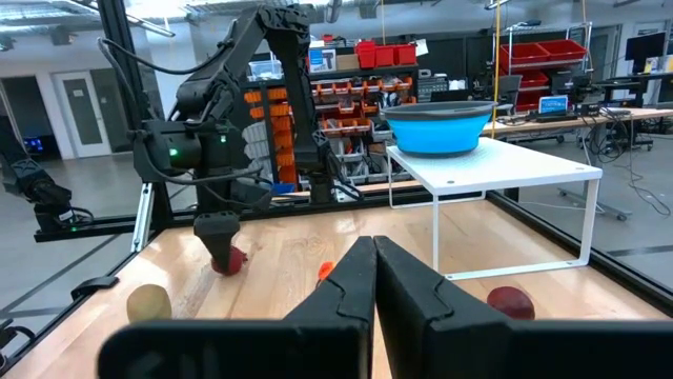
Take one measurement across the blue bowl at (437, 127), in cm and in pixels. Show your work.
True size ≈ 14.5 cm
Edge pixels: (393, 131), (484, 125)
Apparent size = √((484 − 393)² + (131 − 125)²) = 91 px
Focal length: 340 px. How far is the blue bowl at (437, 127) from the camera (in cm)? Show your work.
Distance = focal length × true size ÷ apparent size = 340 × 14.5 ÷ 91 = 54.2 cm
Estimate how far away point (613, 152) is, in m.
2.96
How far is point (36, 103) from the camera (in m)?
4.58
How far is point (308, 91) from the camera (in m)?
0.68
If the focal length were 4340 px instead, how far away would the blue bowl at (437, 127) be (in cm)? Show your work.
Distance = focal length × true size ÷ apparent size = 4340 × 14.5 ÷ 91 = 691.5 cm
